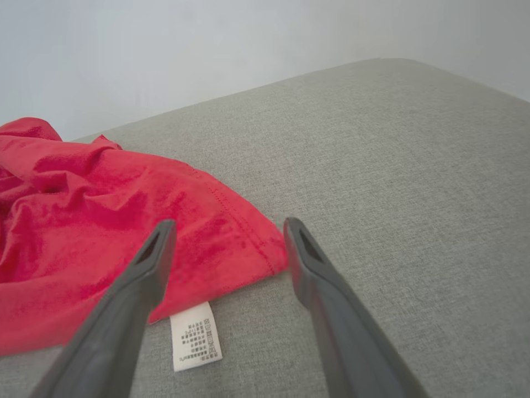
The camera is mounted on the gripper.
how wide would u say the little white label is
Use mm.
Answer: 26 millimeters.
